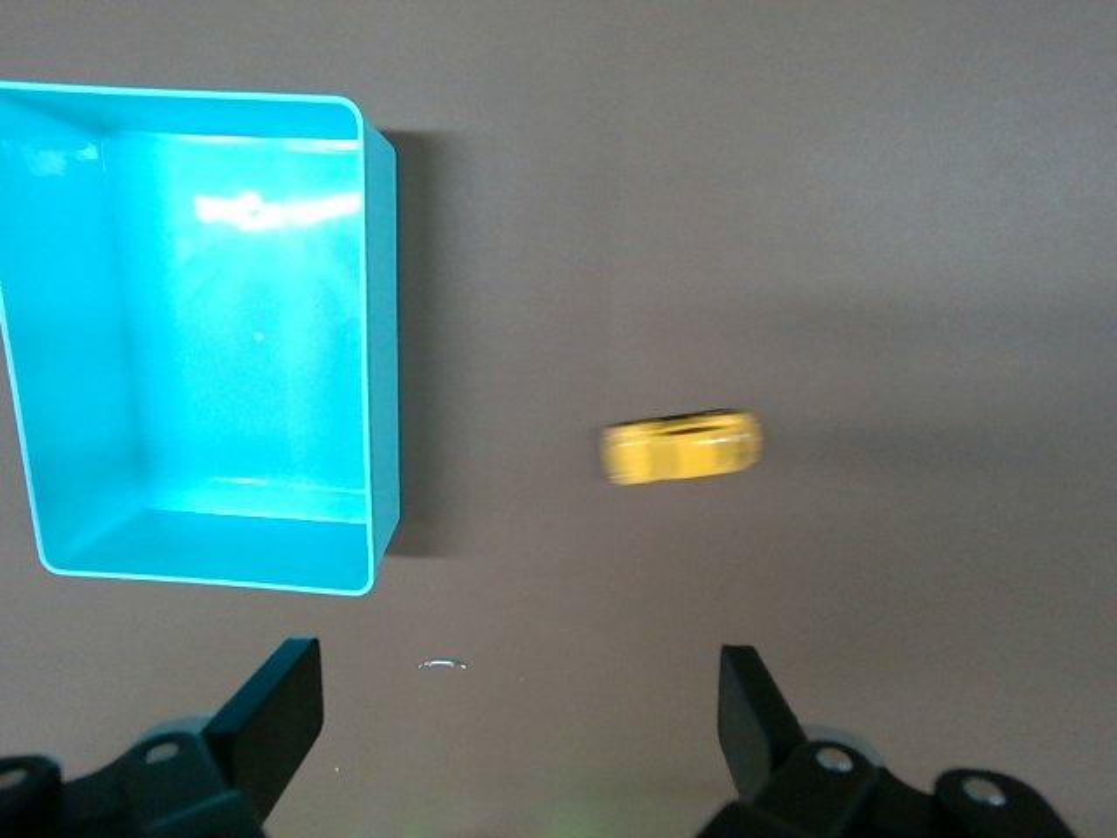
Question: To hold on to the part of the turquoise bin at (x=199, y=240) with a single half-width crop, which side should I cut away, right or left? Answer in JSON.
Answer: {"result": "right"}

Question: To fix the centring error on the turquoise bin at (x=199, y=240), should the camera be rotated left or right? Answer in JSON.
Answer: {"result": "left"}

